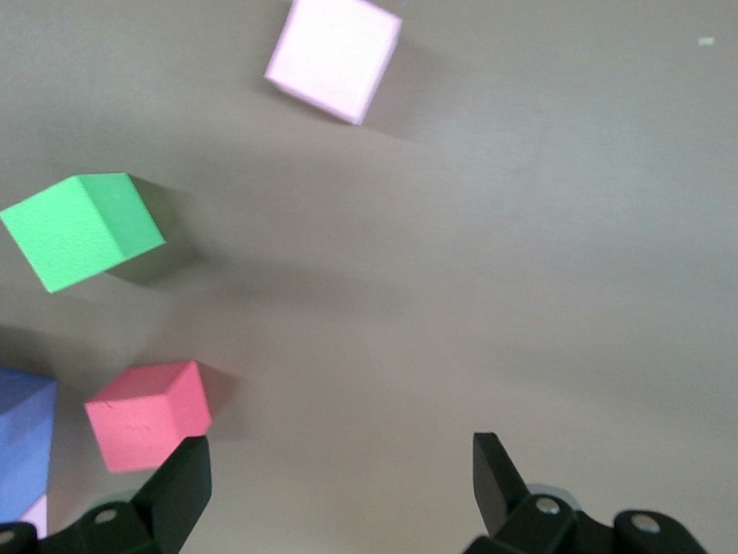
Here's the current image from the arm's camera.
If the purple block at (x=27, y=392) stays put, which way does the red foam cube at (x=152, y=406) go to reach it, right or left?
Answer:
left
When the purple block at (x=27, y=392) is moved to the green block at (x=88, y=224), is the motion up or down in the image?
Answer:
up
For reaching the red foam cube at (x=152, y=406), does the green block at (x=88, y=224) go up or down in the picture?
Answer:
down
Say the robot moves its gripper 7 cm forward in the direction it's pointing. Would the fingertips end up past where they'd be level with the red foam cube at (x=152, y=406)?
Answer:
nope
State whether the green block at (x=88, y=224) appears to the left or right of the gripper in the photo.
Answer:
left
